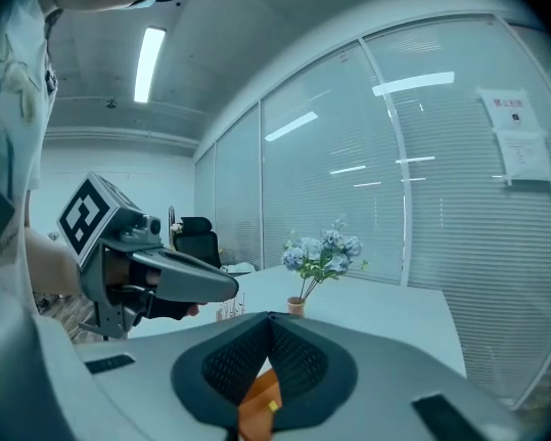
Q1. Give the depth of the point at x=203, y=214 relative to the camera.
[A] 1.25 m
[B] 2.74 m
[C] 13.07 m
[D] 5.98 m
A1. B

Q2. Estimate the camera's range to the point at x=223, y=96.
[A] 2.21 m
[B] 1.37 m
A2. A

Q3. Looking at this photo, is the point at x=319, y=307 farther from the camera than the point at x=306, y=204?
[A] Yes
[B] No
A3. B

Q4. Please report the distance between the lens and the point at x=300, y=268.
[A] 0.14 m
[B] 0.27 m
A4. B

